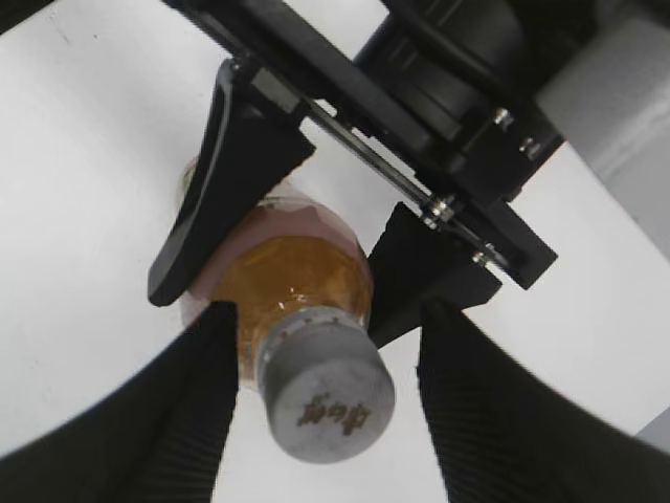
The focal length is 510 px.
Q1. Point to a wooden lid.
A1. I can't spot any wooden lid.

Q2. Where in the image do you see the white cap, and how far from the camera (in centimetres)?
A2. x=327, y=402, 11.4 cm

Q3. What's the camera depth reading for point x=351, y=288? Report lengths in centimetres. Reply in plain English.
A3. It's roughly 15.8 cm from the lens.

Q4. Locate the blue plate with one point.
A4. I don't see a blue plate.

